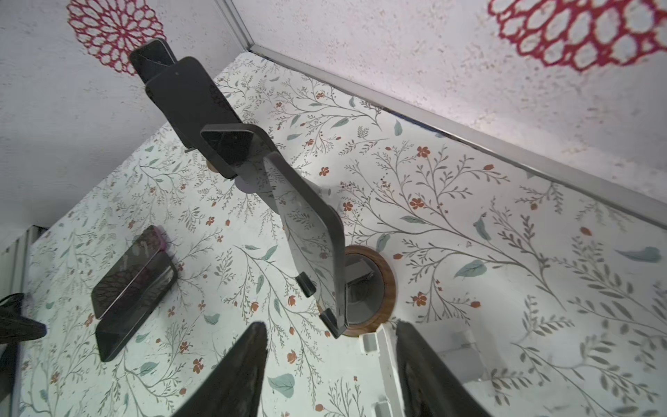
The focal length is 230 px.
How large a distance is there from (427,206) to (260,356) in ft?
0.827

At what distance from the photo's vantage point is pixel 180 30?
605 millimetres

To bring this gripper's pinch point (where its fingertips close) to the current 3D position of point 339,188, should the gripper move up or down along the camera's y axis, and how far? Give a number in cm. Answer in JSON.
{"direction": "up", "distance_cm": 7.0}

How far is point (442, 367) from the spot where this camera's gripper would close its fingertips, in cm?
4.3

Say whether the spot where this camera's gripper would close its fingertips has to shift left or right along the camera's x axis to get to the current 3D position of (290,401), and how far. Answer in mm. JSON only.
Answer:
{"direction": "left", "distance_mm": 42}

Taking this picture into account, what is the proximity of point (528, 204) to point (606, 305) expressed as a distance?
9.9cm

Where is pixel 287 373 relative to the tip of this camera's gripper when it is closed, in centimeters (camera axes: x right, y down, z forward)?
(-4.7, 12.5, 16.1)

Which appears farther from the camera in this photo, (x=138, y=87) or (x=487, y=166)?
(x=138, y=87)

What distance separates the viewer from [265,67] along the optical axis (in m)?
0.575

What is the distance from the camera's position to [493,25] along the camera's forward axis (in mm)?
242

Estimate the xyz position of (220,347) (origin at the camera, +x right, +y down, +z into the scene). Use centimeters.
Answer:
(-14.0, 17.1, 29.3)

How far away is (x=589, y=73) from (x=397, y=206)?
0.691 ft

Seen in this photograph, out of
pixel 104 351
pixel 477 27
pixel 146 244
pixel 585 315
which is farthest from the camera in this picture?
pixel 146 244

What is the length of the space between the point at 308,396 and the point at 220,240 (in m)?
0.241

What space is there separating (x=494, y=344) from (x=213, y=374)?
0.796 ft

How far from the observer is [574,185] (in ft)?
0.826

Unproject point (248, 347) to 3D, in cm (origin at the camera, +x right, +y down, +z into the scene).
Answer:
(-2.7, 4.4, 7.6)

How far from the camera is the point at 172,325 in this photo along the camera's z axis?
331mm

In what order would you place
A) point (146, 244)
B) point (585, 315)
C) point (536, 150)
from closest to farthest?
point (585, 315) < point (536, 150) < point (146, 244)

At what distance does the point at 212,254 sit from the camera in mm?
366

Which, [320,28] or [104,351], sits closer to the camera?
[104,351]

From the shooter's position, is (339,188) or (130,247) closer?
(339,188)

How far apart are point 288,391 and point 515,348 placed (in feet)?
0.731

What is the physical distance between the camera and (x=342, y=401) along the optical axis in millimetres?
228

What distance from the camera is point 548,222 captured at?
238 mm

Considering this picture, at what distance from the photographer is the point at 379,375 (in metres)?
0.224

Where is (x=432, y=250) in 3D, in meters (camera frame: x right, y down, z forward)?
(0.114, 0.050, 0.263)
